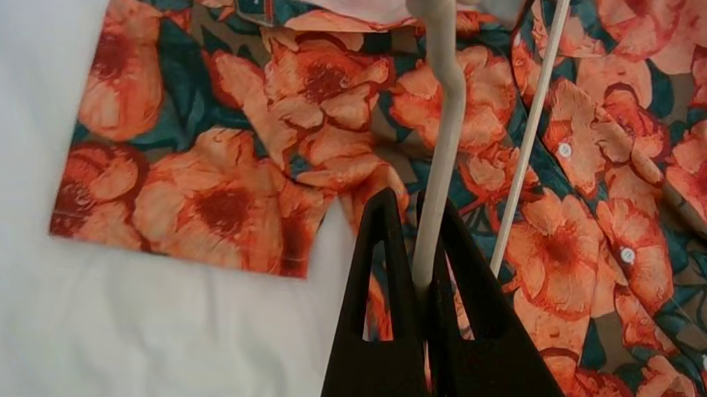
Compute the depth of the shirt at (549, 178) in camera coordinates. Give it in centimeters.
36.5 centimeters
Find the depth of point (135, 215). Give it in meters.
0.312 meters
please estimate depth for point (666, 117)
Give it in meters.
0.402 meters
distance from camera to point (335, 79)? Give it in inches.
13.7 inches
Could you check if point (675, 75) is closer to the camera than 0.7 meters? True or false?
true
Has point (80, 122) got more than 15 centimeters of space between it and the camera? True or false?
true
